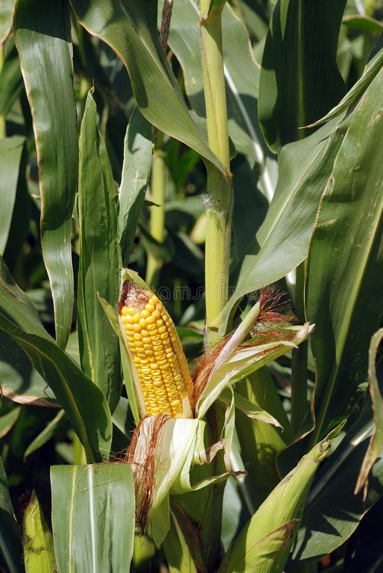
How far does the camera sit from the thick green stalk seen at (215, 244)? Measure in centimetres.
68.8
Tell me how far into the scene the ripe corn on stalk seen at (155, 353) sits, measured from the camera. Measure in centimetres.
61.9
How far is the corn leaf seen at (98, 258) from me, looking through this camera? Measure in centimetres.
68.2
